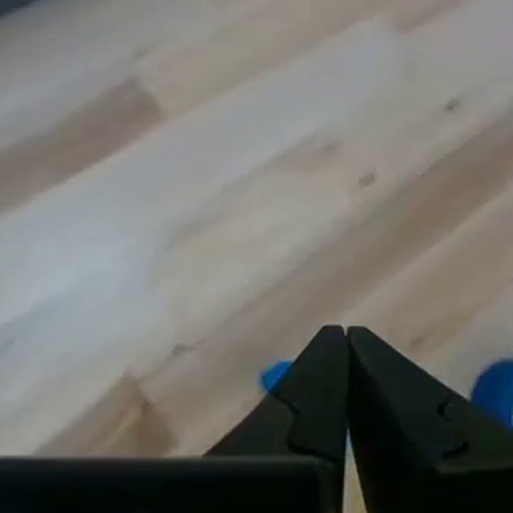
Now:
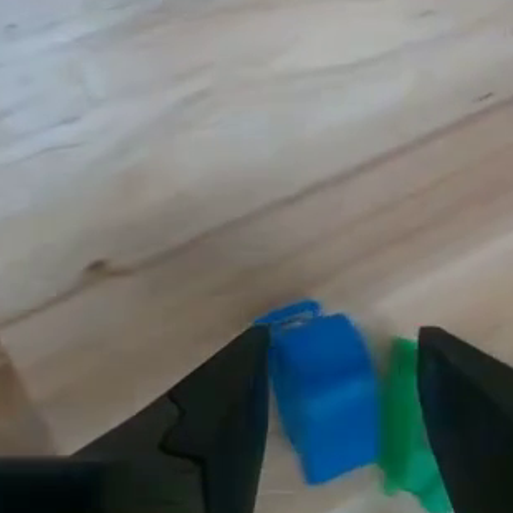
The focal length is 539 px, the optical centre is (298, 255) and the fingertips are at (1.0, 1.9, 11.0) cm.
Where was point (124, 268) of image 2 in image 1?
[190, 346]
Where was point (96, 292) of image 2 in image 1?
[180, 360]
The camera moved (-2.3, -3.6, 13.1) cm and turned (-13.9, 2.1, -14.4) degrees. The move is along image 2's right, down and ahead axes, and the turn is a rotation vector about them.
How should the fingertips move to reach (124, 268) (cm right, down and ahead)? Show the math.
In image 1: (190, 346)
Lens distortion: small
Without the rotation = (190, 346) rotated by (13.9, -2.1, 14.4) degrees = (167, 184)
Disparity in y = 184 - 268 = -84 px
Pixels from centre = 184 - 255 = -71 px
Depth = (focal length * move down - pixels from centre * move ahead) / disparity = (539 * (-3.6) - (-71) * 13.1) / (-84) = (-1940.4 - (-930.1)) / (-84) = -1010.3 / (-84) = 12.0 cm
Right of the camera = (x - centre x) * depth / focal length = (124 - 298) * 12.0 / 539 = -3.9 cm
Down from the camera = (y - centre y) * depth / focal length = (268 - 255) * 12.0 / 539 = 0.3 cm
Offset = (right, down, depth) - fingertips = (-3.9, 0.3, 12.0) - (1.0, 1.9, 11.0) = (-4.9, -1.6, 1.0) cm
Between the fingers? no
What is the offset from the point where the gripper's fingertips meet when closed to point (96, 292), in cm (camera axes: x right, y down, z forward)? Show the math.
In image 1: (180, 360)
Lens distortion: small
Without the rotation = (180, 360) rotated by (13.9, -2.1, 14.4) degrees = (155, 195)
Disparity in y = 195 - 292 = -97 px
Pixels from centre = 195 - 255 = -60 px
Depth = (focal length * move down - pixels from centre * move ahead) / disparity = (539 * (-3.6) - (-60) * 13.1) / (-97) = (-1940.4 - (-786)) / (-97) = -1154.4 / (-97) = 11.9 cm
Right of the camera = (x - centre x) * depth / focal length = (96 - 298) * 11.9 / 539 = -4.5 cm
Down from the camera = (y - centre y) * depth / focal length = (292 - 255) * 11.9 / 539 = 0.8 cm
Offset = (right, down, depth) - fingertips = (-4.5, 0.8, 11.9) - (1.0, 1.9, 11.0) = (-5.5, -1.1, 0.9) cm
Between the fingers? no
